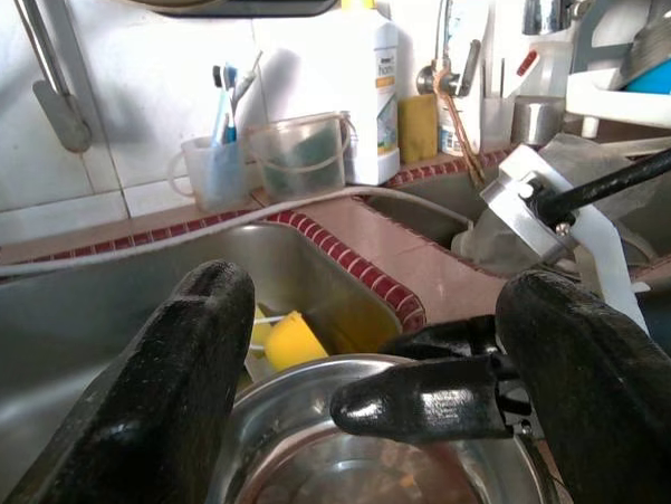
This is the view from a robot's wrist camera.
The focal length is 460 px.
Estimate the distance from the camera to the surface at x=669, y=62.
roughly 0.639 m
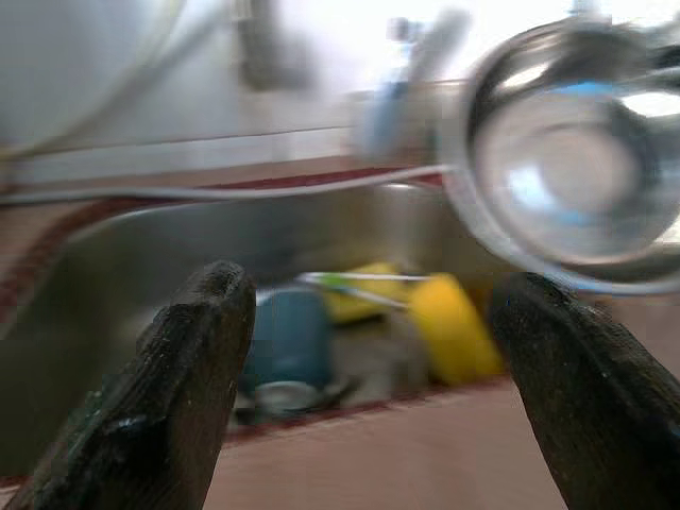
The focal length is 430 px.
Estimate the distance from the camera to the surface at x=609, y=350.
roughly 0.068 m
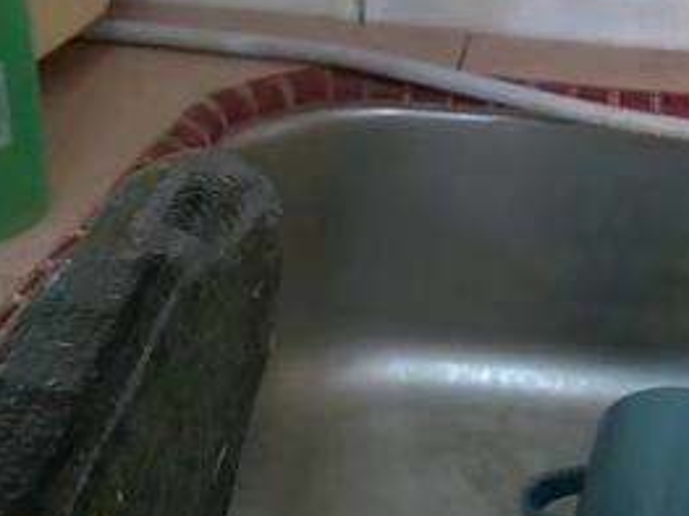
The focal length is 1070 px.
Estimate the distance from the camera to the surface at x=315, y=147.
roughly 0.466 m
